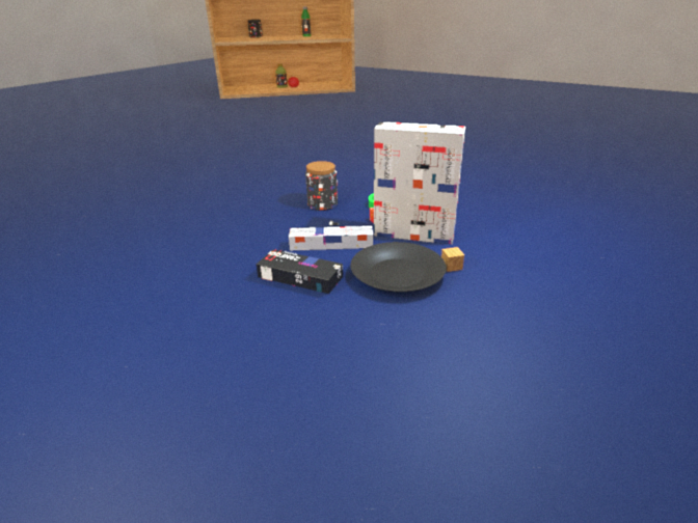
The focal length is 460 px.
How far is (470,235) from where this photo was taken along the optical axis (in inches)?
46.10

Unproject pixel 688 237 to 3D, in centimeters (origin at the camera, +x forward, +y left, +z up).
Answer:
(113.5, -85.8, 6.2)

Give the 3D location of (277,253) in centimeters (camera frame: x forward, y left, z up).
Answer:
(103.6, 15.9, 1.8)

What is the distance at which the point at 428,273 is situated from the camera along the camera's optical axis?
1.003 m

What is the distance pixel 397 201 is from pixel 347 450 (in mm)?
642

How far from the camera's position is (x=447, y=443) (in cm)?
63.3

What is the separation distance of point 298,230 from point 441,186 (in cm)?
35.9

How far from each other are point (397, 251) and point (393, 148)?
237mm

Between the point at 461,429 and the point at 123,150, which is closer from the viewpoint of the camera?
the point at 461,429

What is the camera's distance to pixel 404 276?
100.0 cm

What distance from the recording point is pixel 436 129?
3.352ft

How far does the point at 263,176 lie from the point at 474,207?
2.337ft

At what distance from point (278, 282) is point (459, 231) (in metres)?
0.494

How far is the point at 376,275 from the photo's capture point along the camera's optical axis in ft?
3.303

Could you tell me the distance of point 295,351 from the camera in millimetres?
807

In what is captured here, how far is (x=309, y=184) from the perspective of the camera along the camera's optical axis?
1.290m

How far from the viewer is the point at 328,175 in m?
1.271

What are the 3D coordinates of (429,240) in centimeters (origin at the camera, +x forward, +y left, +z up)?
(114.0, -20.1, 5.3)

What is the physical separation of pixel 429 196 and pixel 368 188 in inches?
16.13
